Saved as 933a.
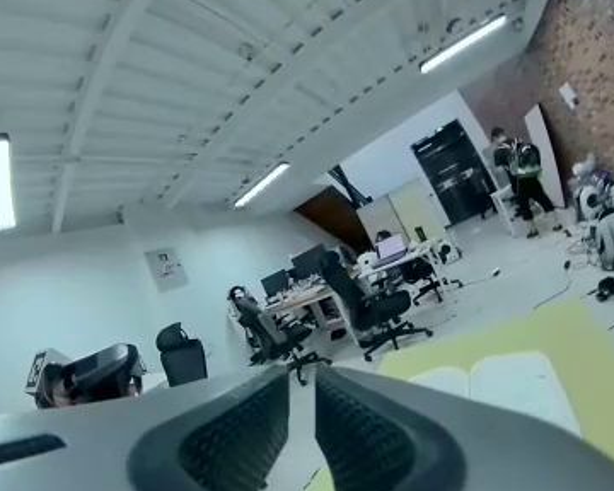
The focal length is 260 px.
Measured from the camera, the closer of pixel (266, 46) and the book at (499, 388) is the book at (499, 388).
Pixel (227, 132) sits 2.65 metres from the camera.
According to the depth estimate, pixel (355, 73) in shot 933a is 2.79 metres from the camera.
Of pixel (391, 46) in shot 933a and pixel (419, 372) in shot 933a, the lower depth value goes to pixel (419, 372) in shot 933a.
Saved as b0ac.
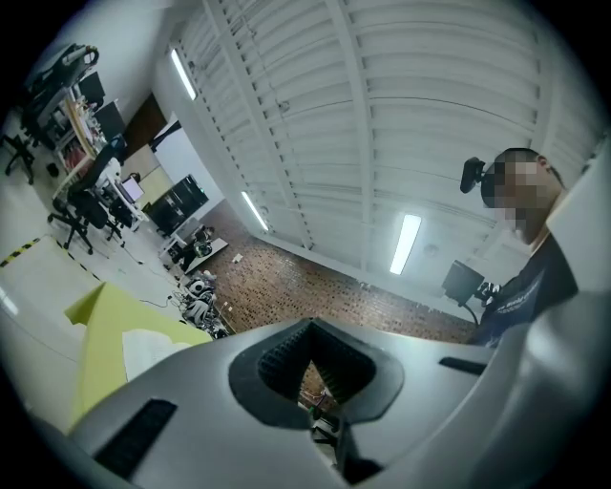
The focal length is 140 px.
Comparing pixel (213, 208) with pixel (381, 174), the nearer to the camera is pixel (381, 174).
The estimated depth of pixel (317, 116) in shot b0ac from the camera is 1.39 metres.
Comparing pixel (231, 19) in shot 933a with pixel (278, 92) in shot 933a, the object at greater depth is pixel (278, 92) in shot 933a.
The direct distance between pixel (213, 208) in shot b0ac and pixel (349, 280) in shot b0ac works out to 8.47 metres.
